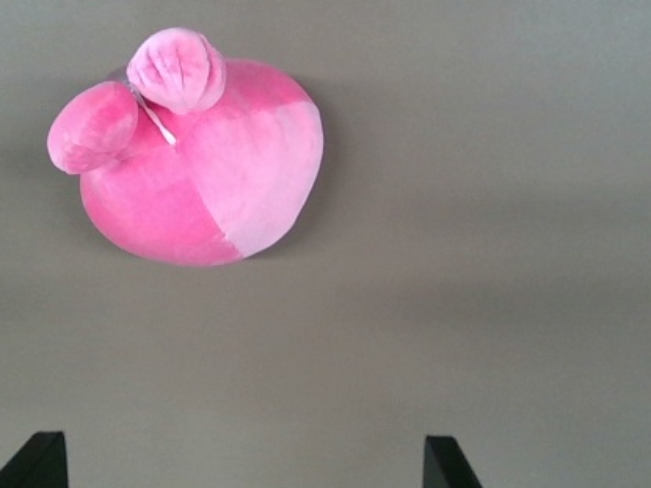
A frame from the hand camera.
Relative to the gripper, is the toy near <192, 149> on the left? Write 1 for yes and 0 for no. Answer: 1
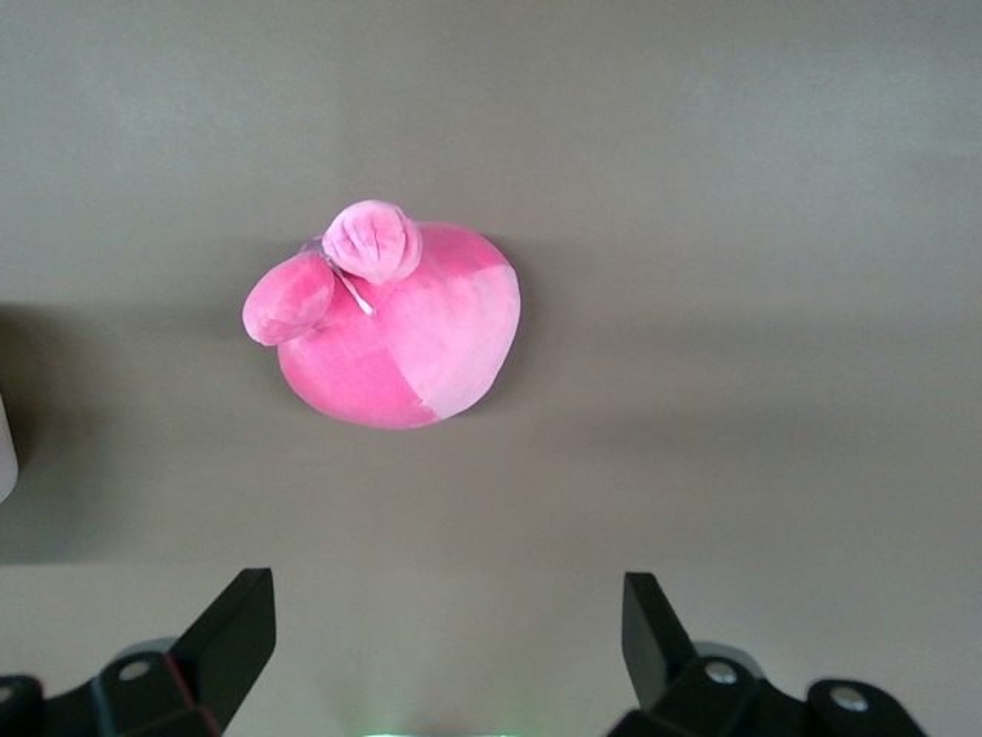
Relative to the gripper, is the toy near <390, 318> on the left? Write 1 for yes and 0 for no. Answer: 1
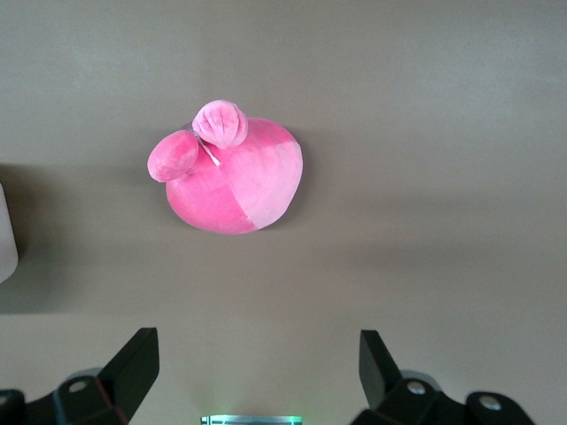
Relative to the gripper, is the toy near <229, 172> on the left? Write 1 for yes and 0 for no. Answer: 1
